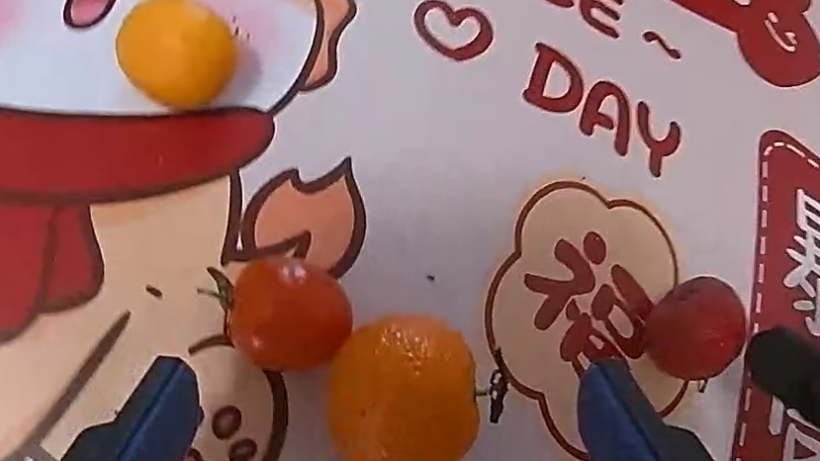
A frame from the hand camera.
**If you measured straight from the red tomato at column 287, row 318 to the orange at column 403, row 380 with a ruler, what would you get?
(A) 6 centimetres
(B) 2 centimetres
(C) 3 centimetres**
C

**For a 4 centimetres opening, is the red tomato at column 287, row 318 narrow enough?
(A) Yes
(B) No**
A

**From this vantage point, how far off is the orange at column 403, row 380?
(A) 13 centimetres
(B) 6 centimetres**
A

